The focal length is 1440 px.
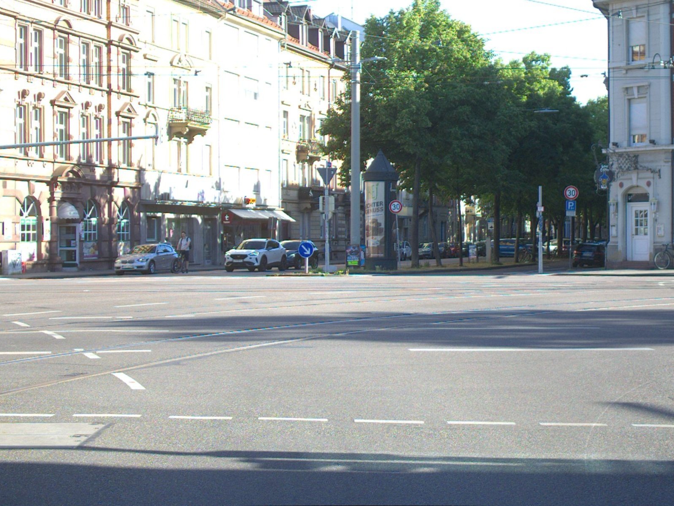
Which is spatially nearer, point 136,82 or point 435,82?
point 435,82

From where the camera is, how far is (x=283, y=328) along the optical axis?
67.1ft

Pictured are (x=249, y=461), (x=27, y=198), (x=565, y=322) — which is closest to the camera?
(x=249, y=461)

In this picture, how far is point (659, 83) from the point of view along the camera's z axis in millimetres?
57867

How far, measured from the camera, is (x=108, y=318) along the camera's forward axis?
22.6m

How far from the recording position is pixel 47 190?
6629 cm

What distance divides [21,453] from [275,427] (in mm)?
2134

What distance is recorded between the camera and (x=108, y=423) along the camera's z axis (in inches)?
416

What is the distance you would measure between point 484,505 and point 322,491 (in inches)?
37.2

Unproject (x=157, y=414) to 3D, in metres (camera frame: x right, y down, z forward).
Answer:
(-1.37, 1.22, 11.04)

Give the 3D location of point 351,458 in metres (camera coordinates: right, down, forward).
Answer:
(0.10, 1.31, 9.26)

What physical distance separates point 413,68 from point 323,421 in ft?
190

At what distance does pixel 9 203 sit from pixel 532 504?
57236 millimetres

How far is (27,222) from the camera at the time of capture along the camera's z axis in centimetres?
6426

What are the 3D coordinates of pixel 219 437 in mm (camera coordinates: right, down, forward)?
(-804, 1257, 9896)

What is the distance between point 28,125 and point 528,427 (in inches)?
2213

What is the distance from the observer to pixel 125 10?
242 feet

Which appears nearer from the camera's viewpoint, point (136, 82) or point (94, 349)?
point (94, 349)

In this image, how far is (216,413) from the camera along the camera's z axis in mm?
11230

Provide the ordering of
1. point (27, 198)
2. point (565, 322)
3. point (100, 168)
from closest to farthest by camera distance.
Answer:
point (565, 322), point (27, 198), point (100, 168)

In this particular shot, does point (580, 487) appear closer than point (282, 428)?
Yes

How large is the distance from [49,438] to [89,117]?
203 ft

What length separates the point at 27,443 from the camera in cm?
948
